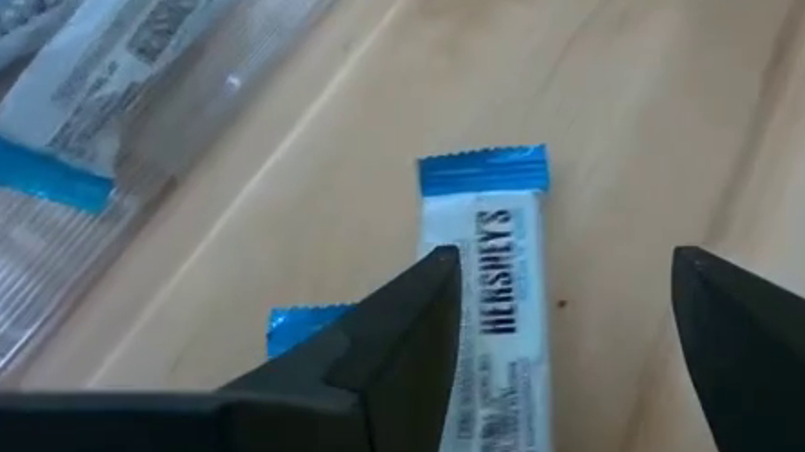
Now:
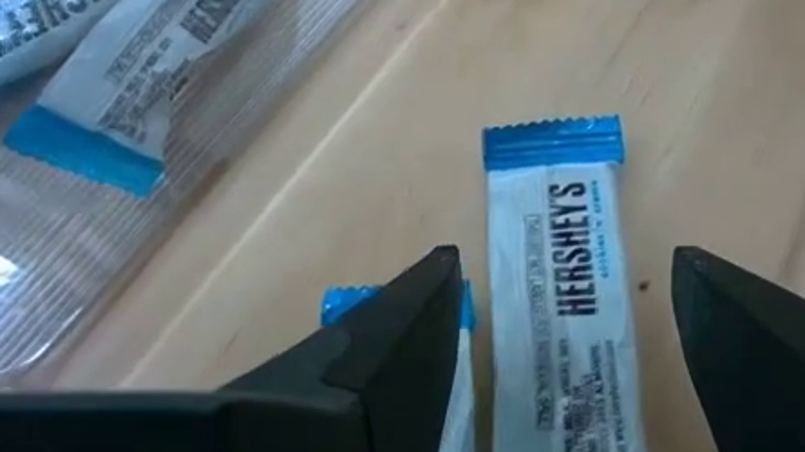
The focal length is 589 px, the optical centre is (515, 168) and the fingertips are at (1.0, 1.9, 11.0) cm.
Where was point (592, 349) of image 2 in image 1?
[510, 365]
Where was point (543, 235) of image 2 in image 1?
[470, 260]
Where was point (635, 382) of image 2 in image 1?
[548, 395]
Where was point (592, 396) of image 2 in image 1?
[508, 408]
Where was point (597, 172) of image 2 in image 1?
[523, 200]
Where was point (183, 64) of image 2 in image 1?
[130, 86]
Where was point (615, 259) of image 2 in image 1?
[535, 282]
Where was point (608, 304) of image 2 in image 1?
[526, 324]
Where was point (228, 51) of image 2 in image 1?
[177, 67]
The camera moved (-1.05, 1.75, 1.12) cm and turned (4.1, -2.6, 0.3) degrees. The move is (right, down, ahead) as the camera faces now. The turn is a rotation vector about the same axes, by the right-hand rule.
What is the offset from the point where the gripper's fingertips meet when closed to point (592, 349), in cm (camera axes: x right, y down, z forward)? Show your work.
In image 1: (510, 365)
Lens distortion: small
With the camera's turn undone = (510, 365) rotated by (-4.1, 2.6, -0.3) degrees = (538, 413)
Shift in y = 413 − 349 = 64 px
Pixels from centre = 413 − 168 = 245 px
Depth = (focal length × move down − pixels from centre × move ahead) ÷ shift = (589 × 1.75 − 245 × 1.12) ÷ 64 = (1030.75 − 274.4) ÷ 64 = 756.35 ÷ 64 = 11.8 cm
Right of the camera = (x − centre x) × depth ÷ focal length = (592 − 515) × 11.8 ÷ 589 = 1.5 cm
Down from the camera = (y − centre y) × depth ÷ focal length = (349 − 168) × 11.8 ÷ 589 = 3.6 cm
From the fingertips = (right, down, depth) − fingertips = (1.5, 3.6, 11.8) − (1.0, 1.9, 11.0) = (0.5, 1.7, 0.8) cm
Is that point where the fingertips would close? no
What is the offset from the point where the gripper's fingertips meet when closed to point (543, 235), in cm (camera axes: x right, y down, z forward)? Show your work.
In image 1: (470, 260)
Lens distortion: small
With the camera's turn undone = (470, 260) rotated by (-4.1, 2.6, -0.3) degrees = (497, 304)
Shift in y = 304 − 235 = 69 px
Pixels from centre = 304 − 168 = 136 px
Depth = (focal length × move down − pixels from centre × move ahead) ÷ shift = (589 × 1.75 − 136 × 1.12) ÷ 69 = (1030.75 − 152.32) ÷ 69 = 878.43 ÷ 69 = 12.7 cm
Right of the camera = (x − centre x) × depth ÷ focal length = (543 − 515) × 12.7 ÷ 589 = 0.6 cm
Down from the camera = (y − centre y) × depth ÷ focal length = (235 − 168) × 12.7 ÷ 589 = 1.4 cm
From the fingertips = (right, down, depth) − fingertips = (0.6, 1.4, 12.7) − (1.0, 1.9, 11.0) = (-0.4, -0.5, 1.7) cm
Is that point where the fingertips would close? no
